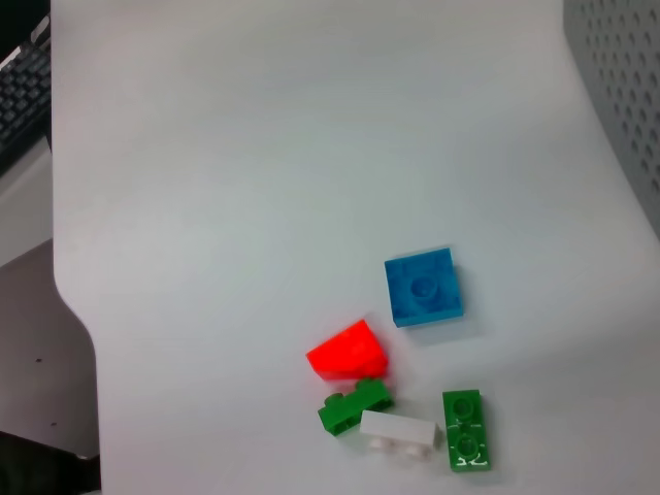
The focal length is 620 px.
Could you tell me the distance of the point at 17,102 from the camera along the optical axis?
72.5cm

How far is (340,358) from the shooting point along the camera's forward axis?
0.280 metres

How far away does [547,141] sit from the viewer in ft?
1.026

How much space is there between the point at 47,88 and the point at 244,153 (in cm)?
47.1

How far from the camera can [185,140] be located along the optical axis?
15.00 inches

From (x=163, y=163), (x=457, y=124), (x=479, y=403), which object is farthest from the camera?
(x=163, y=163)

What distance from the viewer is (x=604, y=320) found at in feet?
0.879

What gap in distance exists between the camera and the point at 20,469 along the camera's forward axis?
98.7 cm

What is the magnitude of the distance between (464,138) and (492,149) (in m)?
0.016

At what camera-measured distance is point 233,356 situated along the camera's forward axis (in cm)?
30.9

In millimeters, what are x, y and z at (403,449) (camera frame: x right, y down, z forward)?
(28, 84, 265)

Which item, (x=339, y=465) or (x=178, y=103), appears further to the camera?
(x=178, y=103)

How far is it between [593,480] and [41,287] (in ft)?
2.022

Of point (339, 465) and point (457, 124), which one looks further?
point (457, 124)

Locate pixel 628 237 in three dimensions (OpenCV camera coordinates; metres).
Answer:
(0.130, -0.005, 0.280)

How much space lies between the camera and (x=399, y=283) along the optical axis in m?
0.292

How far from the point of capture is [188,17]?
431mm

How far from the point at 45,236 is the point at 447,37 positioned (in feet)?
1.556

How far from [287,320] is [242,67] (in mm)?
176

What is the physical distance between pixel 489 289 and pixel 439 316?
0.091ft

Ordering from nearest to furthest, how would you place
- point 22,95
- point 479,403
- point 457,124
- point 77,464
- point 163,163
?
point 479,403 < point 457,124 < point 163,163 < point 22,95 < point 77,464

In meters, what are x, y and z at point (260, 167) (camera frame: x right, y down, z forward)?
(-0.043, -0.047, 0.356)

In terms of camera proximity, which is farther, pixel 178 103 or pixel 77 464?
pixel 77 464
